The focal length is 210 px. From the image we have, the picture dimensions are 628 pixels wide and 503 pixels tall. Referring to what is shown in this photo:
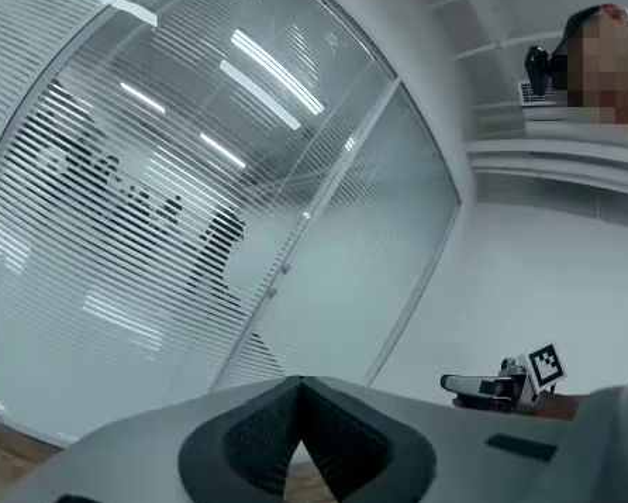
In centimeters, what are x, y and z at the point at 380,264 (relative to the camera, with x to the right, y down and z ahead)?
(38.6, 6.9, 120.1)

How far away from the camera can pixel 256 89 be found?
67.2cm

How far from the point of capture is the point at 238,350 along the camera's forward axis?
0.77 metres

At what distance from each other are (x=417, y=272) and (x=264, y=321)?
116.0 cm

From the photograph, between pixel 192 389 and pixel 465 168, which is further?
pixel 465 168

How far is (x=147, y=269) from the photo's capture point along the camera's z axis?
564 mm

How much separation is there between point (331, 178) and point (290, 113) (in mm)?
312

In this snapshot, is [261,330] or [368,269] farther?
[368,269]

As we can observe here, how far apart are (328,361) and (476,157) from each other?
2.10 meters

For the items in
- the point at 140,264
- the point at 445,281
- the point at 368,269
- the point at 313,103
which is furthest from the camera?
the point at 445,281

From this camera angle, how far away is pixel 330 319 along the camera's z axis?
3.435 feet

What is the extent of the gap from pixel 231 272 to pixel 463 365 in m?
1.67

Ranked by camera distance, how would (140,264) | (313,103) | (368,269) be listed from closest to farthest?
(140,264) < (313,103) < (368,269)

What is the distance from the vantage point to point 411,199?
1.28 metres

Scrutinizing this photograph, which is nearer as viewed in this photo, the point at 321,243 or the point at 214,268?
the point at 214,268

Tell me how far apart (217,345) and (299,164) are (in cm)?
79.0

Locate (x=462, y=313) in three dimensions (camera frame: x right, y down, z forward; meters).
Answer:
(1.168, 0.457, 1.445)

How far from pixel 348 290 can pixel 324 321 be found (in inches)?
8.00

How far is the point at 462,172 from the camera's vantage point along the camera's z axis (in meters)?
1.66

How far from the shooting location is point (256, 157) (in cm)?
72.1

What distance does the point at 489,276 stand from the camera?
148.4 centimetres

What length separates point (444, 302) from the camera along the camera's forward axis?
1543 millimetres

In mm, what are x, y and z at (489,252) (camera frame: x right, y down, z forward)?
(1521, -20, 1581)
